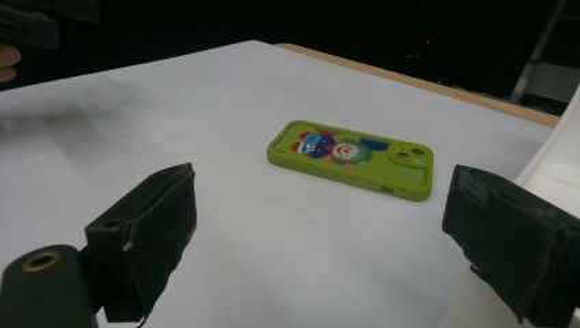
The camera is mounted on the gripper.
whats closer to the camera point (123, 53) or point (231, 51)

Point (231, 51)

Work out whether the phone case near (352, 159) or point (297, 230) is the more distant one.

The phone case near (352, 159)

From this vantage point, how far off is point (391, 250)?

About 0.206 m

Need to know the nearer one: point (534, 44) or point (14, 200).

Point (14, 200)

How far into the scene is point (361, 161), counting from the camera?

About 0.275 m

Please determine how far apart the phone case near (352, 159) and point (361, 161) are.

About 0.009 m

